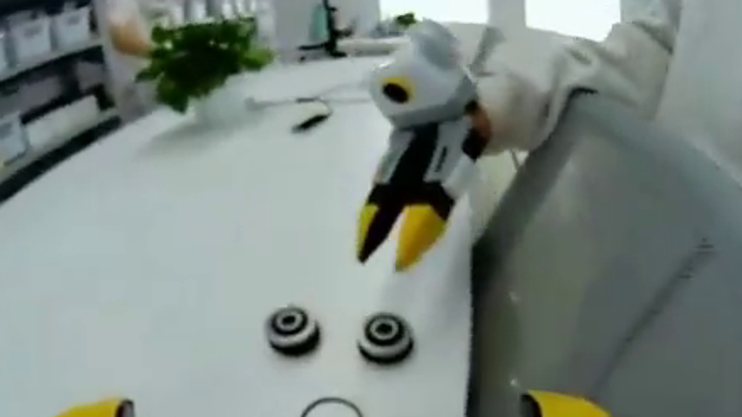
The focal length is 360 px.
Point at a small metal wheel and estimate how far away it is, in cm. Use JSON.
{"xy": [387, 335], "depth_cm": 25.9}
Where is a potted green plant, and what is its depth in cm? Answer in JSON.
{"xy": [196, 58], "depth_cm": 73.9}
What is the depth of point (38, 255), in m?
0.458
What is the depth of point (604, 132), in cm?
19.8
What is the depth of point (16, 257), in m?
0.467
